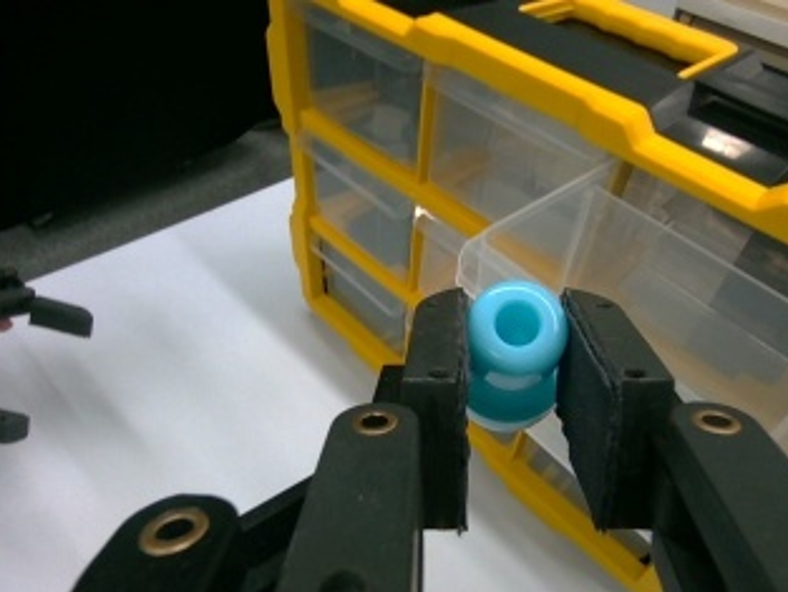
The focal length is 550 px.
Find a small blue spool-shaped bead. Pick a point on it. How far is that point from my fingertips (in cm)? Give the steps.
Where the fingertips would meet: pixel (510, 344), depth ≈ 11.2 cm
Small blue spool-shaped bead: pixel (514, 353), depth ≈ 9.3 cm
Ahead = object depth - fingertip depth = 9.3 - 11.2 = -1.9 cm
Right of the fingertips ≈ -0.1 cm
Down from the fingertips ≈ 0.0 cm
Straight-line distance = √(ahead² + right² + down²) = √((-1.9)² + (-0.1)² + 0.0²) = 1.9 cm
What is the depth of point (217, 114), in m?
1.60
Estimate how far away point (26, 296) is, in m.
0.39
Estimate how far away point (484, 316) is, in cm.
9.5
